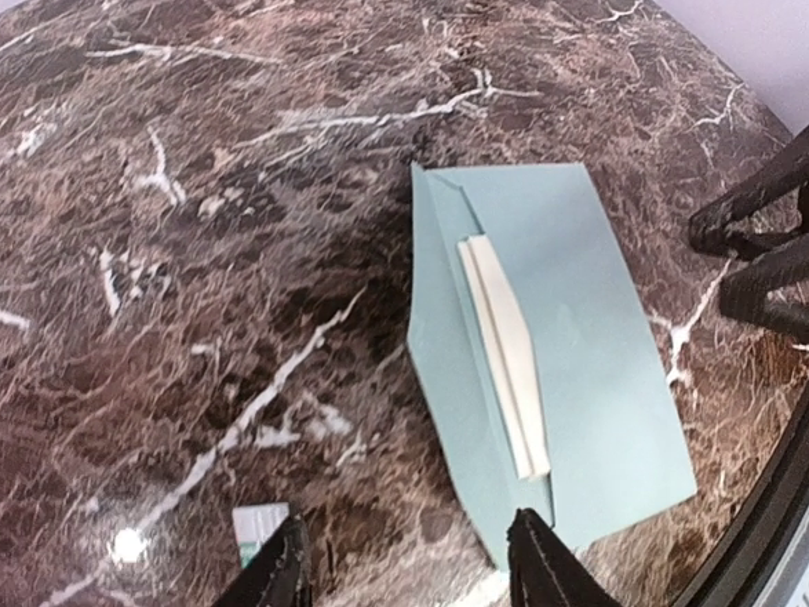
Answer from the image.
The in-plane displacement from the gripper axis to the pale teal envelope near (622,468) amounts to 111 mm to the right and 86 mm down.
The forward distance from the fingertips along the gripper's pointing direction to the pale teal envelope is 94 mm.
